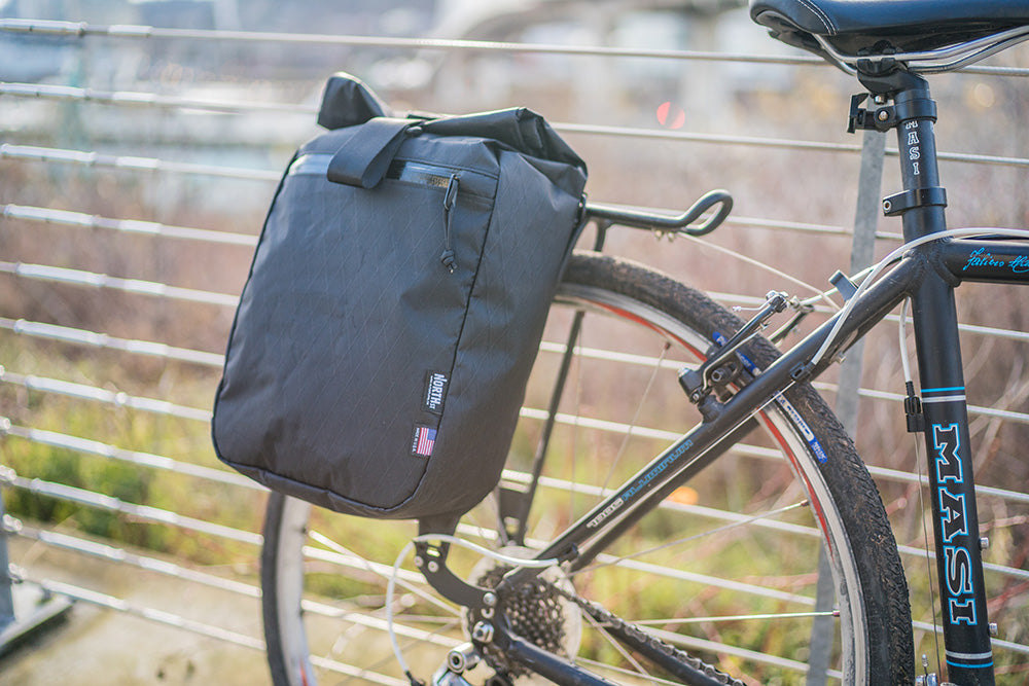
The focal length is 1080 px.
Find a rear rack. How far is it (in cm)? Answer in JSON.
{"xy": [667, 219], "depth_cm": 106.0}
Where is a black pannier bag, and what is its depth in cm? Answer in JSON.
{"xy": [397, 309], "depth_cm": 97.7}
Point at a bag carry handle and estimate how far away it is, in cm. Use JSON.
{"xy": [368, 152], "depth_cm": 98.9}
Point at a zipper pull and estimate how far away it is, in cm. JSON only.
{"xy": [447, 224], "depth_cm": 96.7}
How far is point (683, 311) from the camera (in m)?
1.054
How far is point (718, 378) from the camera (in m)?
1.003
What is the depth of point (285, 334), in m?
1.024
